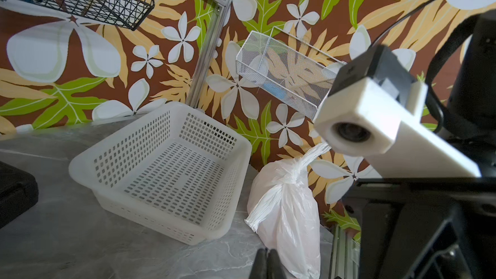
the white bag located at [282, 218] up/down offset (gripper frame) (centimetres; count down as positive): +23.1
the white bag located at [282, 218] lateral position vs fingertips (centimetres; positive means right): +4.0
